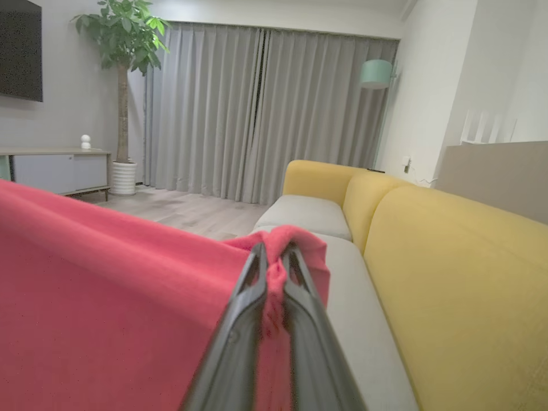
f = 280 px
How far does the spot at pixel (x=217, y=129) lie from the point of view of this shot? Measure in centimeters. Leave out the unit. 359
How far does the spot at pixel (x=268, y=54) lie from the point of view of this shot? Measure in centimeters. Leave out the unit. 334
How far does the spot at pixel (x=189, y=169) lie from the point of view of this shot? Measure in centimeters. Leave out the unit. 372
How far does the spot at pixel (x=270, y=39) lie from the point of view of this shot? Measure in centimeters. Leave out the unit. 331
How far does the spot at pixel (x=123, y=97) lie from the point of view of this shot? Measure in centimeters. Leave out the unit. 296
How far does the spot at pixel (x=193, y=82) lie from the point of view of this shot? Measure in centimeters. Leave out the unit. 353
